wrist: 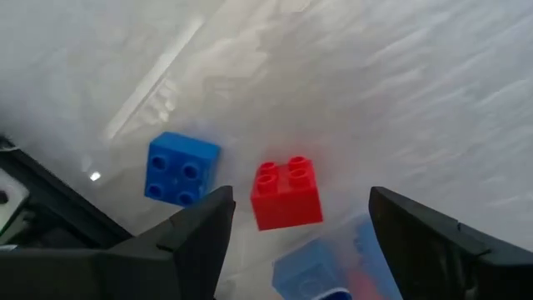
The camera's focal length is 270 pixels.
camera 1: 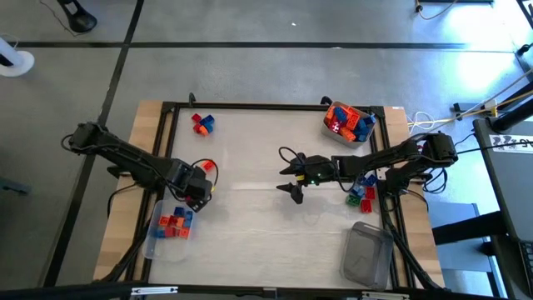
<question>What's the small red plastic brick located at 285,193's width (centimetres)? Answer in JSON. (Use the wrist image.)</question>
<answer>{"result_cm": 3.0}</answer>
